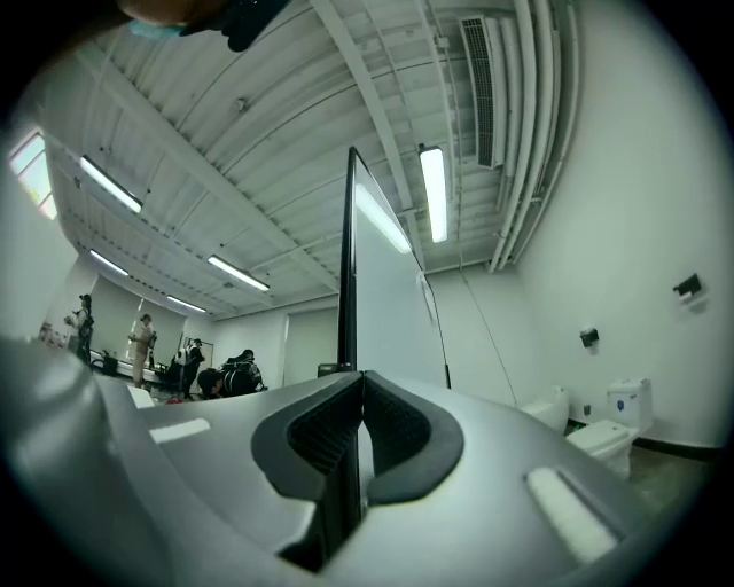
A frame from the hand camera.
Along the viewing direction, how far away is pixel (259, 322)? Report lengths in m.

3.90 meters

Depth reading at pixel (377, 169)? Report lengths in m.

1.36 meters

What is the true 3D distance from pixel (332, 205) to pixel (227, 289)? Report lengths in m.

3.25 meters

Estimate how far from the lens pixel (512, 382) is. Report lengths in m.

1.63 meters

